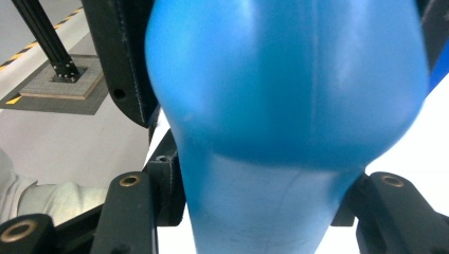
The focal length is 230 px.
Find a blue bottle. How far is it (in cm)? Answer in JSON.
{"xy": [289, 77], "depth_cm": 4.0}
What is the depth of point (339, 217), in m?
0.081
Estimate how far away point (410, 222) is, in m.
0.054
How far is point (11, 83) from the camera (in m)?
1.435
